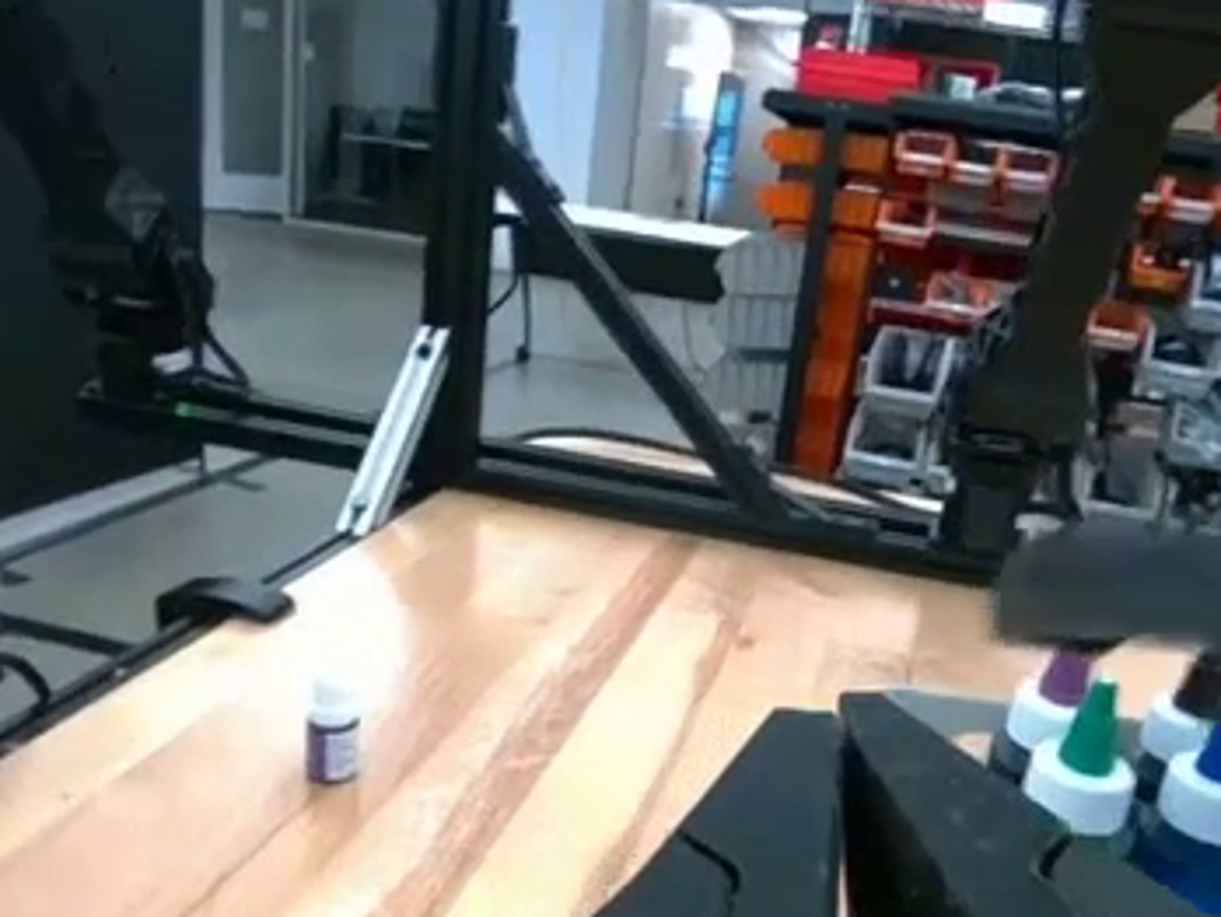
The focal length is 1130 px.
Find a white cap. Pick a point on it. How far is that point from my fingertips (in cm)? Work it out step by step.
Where the fingertips would meet: pixel (837, 733), depth ≈ 10.9 cm
White cap: pixel (1089, 799), depth ≈ 29.6 cm
Ahead = object depth - fingertip depth = 29.6 - 10.9 = 18.7 cm
Right of the fingertips ≈ 8.5 cm
Down from the fingertips ≈ 4.9 cm
Distance = √(ahead² + right² + down²) = √(18.7² + 8.5² + 4.9²) = 21.1 cm
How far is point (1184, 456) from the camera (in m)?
2.16
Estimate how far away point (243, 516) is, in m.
2.94
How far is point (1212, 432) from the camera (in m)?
2.13
